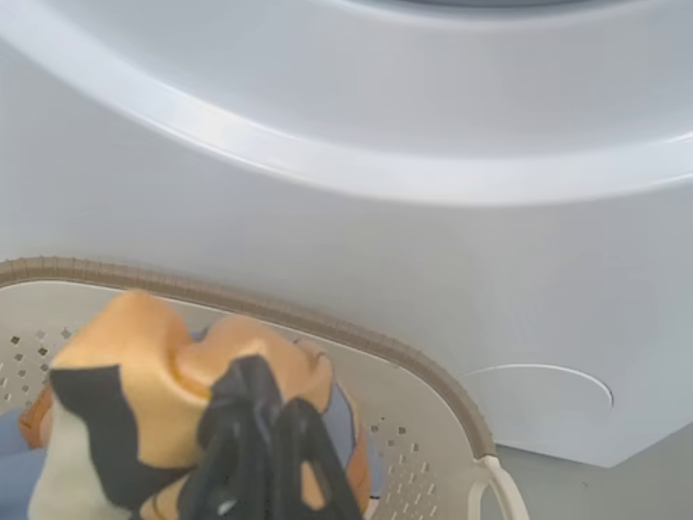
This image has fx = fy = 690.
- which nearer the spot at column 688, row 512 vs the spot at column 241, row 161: The spot at column 241, row 161
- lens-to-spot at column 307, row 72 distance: 0.279 metres
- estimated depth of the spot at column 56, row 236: 0.335 metres
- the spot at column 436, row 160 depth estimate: 0.307 metres
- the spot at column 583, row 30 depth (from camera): 0.263 metres
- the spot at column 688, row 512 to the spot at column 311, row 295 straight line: 0.360 metres
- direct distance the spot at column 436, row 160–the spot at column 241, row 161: 0.084 metres
